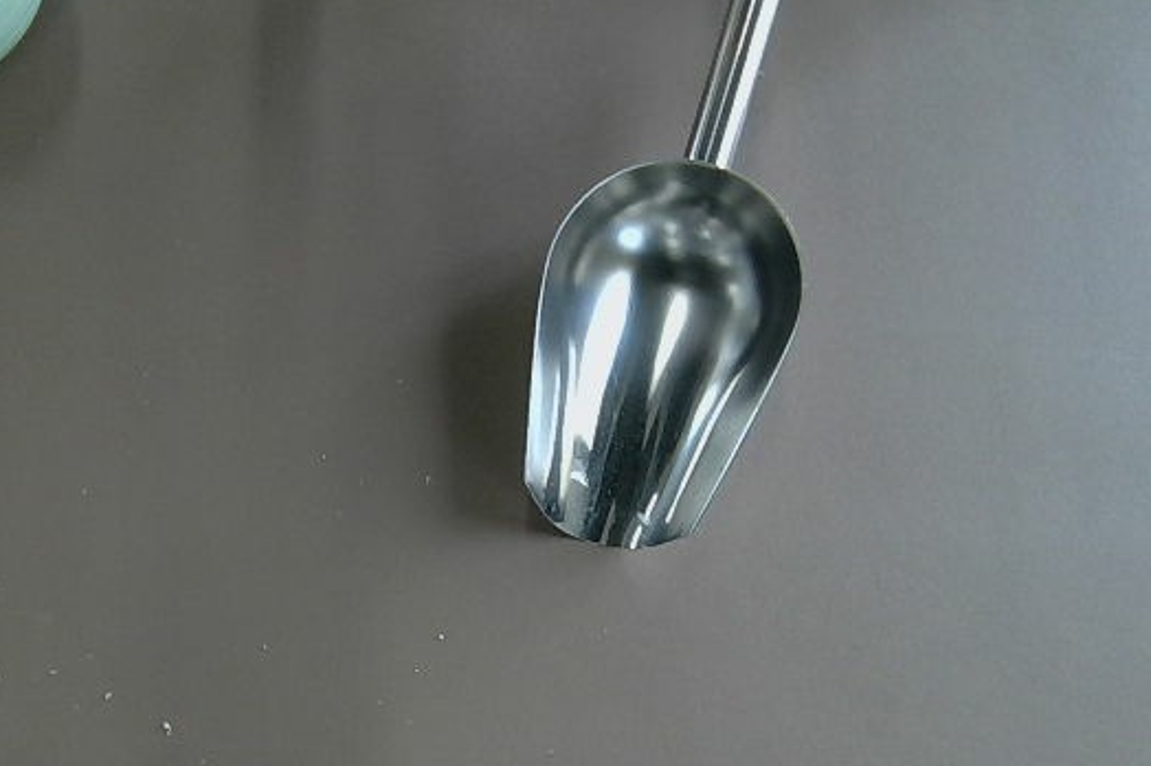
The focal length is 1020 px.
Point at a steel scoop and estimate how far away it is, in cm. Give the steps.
Location: (660, 376)
Edges: (557, 234), (801, 265)
Apparent size = sqrt((801 - 557)^2 + (265 - 234)^2) = 246 px
Physical size: about 9.1 cm
Depth = focal length * physical size / apparent size = 1020 * 9.1 / 246 = 37.7 cm
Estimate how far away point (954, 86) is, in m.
0.43
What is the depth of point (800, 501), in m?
0.41
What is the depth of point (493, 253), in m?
0.43
